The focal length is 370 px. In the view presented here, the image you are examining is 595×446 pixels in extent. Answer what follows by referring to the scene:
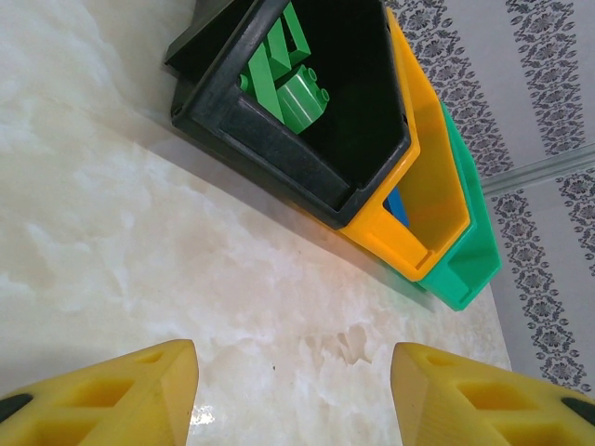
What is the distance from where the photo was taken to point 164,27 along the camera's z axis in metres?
0.192

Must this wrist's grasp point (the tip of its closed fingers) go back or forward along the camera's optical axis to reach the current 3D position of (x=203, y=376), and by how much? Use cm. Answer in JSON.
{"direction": "forward", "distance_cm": 5.7}

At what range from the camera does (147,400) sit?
6.4 centimetres

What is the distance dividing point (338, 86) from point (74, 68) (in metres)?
0.175

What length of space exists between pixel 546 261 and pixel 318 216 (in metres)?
0.767

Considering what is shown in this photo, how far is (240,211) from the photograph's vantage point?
0.199 meters

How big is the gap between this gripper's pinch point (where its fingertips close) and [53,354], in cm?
7.6

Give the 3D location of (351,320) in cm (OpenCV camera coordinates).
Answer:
(4.3, 6.7, 26.1)

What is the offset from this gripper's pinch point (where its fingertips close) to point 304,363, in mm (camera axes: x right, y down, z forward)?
(7, 43, 111)

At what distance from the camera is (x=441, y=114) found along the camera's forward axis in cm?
34.6

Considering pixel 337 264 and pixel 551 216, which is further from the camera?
pixel 551 216

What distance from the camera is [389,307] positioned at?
0.317 meters

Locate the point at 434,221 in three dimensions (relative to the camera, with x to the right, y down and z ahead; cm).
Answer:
(12.1, -0.4, 30.8)

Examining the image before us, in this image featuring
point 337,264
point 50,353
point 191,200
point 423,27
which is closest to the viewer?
point 50,353

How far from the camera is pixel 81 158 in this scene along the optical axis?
0.446 ft

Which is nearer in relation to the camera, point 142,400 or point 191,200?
point 142,400

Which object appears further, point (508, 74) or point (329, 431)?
point (508, 74)

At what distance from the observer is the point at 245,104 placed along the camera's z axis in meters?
0.154

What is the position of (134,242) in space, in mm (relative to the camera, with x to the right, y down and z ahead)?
(-62, 7, 144)

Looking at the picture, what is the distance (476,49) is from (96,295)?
61.2 centimetres

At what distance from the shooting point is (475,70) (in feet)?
1.893

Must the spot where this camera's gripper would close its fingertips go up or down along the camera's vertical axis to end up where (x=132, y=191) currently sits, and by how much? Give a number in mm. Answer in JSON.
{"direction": "up", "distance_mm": 48}

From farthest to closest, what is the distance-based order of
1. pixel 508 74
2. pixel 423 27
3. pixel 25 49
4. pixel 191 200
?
1. pixel 508 74
2. pixel 423 27
3. pixel 191 200
4. pixel 25 49

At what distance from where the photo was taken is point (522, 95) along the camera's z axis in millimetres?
629

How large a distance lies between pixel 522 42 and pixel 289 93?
0.490 m

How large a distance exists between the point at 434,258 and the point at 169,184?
8.73 inches

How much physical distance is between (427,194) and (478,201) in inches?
5.15
